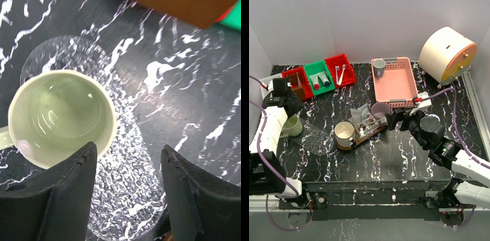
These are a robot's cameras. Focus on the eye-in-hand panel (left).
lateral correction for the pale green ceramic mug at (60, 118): left 7.7 centimetres
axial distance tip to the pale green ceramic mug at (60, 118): 7.6 centimetres
